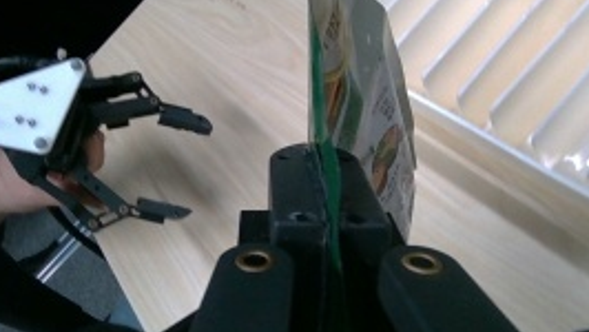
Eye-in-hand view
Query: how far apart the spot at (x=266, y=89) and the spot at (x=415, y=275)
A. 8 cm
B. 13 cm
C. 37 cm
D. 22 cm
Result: C
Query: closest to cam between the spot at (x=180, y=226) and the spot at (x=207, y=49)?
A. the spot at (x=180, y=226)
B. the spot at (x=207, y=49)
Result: A
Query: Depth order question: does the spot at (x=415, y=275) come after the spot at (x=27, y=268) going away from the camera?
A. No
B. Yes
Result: A
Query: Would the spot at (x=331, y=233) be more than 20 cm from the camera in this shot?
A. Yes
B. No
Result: B
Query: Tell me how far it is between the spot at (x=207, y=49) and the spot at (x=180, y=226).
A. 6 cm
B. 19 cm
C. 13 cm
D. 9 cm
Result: B
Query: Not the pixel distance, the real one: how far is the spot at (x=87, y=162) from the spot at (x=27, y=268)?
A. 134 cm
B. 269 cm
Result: A
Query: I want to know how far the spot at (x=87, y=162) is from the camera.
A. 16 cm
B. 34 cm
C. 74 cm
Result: B
